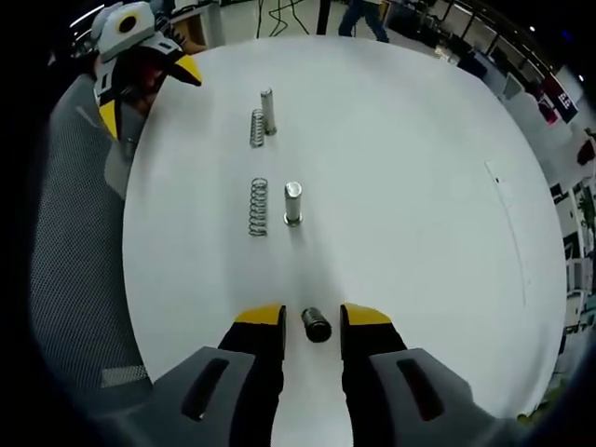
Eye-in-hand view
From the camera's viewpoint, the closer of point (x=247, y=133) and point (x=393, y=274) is point (x=393, y=274).
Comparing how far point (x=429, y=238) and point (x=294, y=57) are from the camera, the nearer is point (x=429, y=238).
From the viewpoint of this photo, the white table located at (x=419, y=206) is 19.6 cm away.
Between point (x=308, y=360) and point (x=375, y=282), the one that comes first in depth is point (x=308, y=360).
